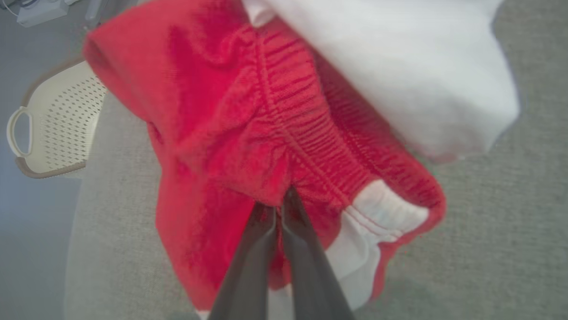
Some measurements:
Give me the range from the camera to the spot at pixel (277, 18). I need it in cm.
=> Estimated at 7.5cm.
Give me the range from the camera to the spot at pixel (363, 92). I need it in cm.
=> Estimated at 7.3cm.
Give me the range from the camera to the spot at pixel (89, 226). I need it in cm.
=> Estimated at 15.2cm.
